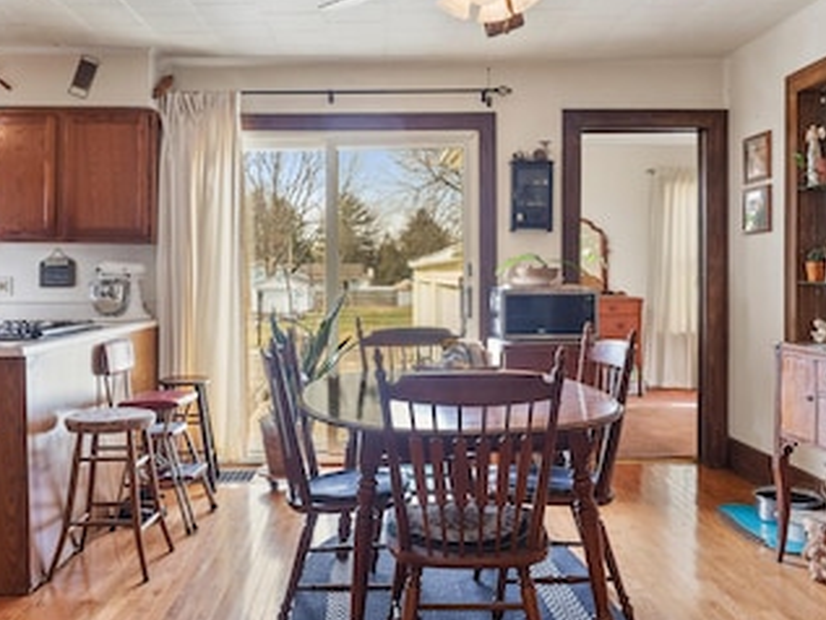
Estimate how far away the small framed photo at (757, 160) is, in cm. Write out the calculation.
Opposite edges: (757, 132), (758, 183)
Actual size ≈ 28.7 cm
Size in the image = √((758 - 757)² + (183 - 132)²) = 51 px
Focal length ≈ 820 px
Depth = focal length · actual size / size in the image = 820 · 28.7 / 51 = 461.5 cm
